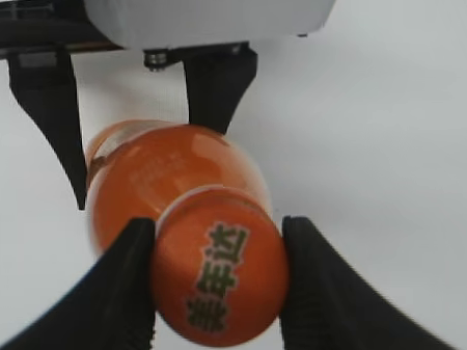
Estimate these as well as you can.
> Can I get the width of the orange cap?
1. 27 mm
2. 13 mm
1
